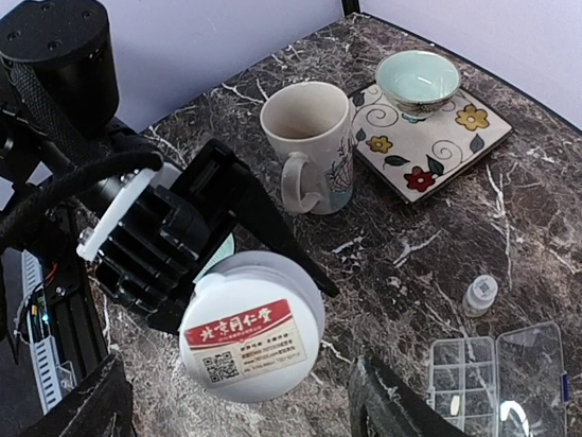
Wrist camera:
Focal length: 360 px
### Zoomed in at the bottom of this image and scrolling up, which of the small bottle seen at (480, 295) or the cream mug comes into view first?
the small bottle

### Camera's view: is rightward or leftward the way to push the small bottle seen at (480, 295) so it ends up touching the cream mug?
leftward

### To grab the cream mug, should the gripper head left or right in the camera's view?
right

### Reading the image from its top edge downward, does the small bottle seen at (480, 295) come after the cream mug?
yes

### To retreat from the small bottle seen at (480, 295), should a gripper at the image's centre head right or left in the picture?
left

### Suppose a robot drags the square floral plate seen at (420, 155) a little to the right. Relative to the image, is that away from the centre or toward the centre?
away from the centre

